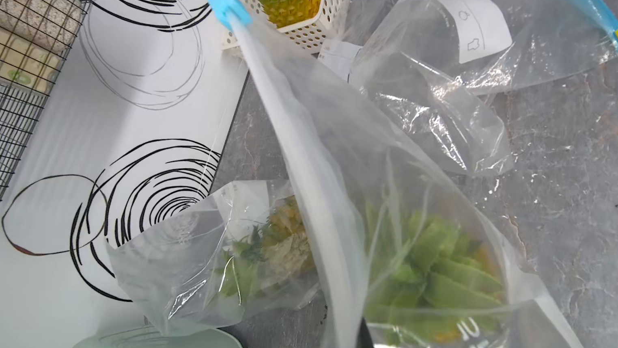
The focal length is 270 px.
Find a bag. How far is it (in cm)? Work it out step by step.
Location: (222, 262)
Edges: (196, 203), (229, 324)
Size in pixels = √((229 − 196)² + (324 − 203)²) = 125 px
True size ≈ 15.0 cm
Distance from the camera = focal length × true size ÷ size in pixels = 270 × 15.0 ÷ 125 = 32.4 cm
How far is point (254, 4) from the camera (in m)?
0.609
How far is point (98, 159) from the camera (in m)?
0.457
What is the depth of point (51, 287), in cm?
43.2
